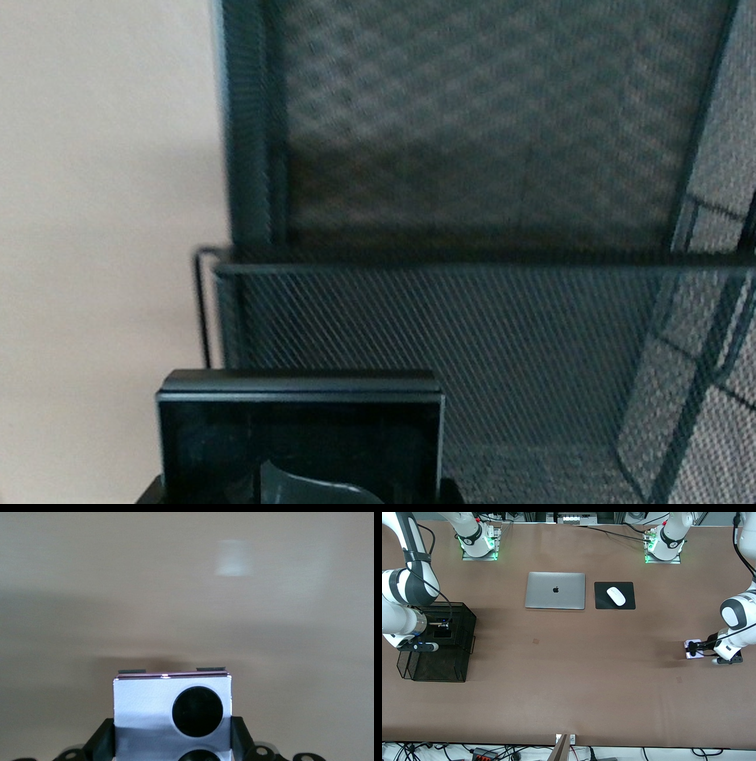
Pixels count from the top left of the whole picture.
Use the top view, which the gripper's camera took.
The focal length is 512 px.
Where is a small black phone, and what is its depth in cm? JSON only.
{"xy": [299, 492], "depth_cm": 13.9}
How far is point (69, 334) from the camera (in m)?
0.343
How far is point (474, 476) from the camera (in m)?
0.367
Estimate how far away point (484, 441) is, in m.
0.372
